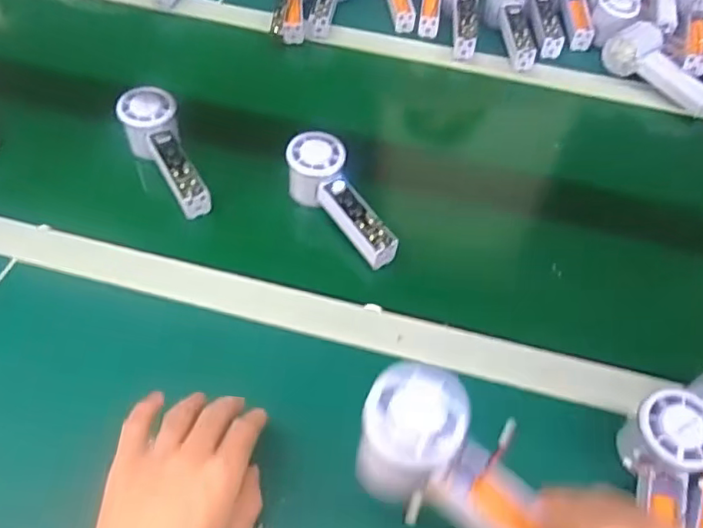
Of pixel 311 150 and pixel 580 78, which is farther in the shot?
pixel 580 78

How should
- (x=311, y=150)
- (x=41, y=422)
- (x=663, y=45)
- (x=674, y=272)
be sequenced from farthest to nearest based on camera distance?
1. (x=674, y=272)
2. (x=663, y=45)
3. (x=311, y=150)
4. (x=41, y=422)

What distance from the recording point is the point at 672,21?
778mm

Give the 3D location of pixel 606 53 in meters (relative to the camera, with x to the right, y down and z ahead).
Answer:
(0.344, -0.284, 0.787)

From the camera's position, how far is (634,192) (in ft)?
3.850

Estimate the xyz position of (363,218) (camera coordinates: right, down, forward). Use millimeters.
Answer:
(12, -44, 572)

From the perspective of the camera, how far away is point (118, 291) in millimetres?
543

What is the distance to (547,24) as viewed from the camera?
2.668 ft

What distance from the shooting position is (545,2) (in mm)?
816

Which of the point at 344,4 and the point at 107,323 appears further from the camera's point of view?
the point at 344,4

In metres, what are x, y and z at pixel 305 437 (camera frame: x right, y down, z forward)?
(-0.041, 0.155, 0.534)

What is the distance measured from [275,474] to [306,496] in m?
0.033

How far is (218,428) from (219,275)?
22.3 centimetres

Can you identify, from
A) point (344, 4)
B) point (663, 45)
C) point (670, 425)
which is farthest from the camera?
point (344, 4)

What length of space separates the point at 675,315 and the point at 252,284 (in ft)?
3.151

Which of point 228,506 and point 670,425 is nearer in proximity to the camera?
point 228,506

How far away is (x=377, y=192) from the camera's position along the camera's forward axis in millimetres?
1723

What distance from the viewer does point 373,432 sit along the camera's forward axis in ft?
1.097

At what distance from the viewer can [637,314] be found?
1263 mm

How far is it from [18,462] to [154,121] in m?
0.339

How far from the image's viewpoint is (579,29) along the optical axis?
0.807m

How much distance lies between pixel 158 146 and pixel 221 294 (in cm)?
17.5

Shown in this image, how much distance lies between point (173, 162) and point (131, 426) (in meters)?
0.306
